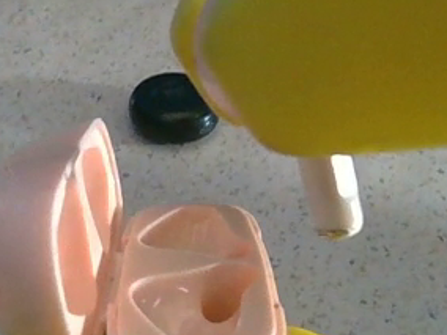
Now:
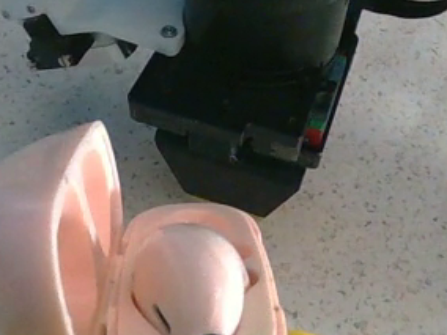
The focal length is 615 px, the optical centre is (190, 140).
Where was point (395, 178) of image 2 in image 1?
[301, 225]
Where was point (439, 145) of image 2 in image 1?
hidden
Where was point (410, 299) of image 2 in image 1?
out of view
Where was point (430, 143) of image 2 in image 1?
hidden
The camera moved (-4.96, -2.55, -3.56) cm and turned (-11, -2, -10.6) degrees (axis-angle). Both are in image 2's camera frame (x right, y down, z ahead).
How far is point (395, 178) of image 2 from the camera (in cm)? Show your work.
Match in image 1: (301, 225)
Lens distortion: small
With the camera's turn undone = (301, 225) rotated by (11, 2, 10.6) degrees = (315, 128)
Disparity in x = 315 − 395 = -80 px
Pixels from centre = 315 − 190 = 125 px
Depth = (focal length × move right − pixels from centre × move ahead) / disparity = (615 × (-4.96) − 125 × (-3.56)) / (-80) = (-3050.4 − (-445)) / (-80) = -2605.4 / (-80) = 32.6 cm
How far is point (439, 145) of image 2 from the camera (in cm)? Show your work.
Match in image 1: hidden, so can't triangulate
Estimated depth ≈ 34.3 cm
